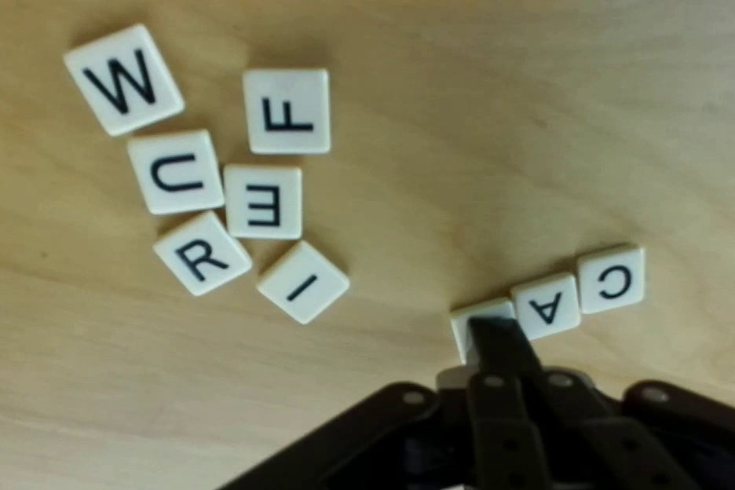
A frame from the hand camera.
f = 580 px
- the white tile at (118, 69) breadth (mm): 19
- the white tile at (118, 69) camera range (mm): 123
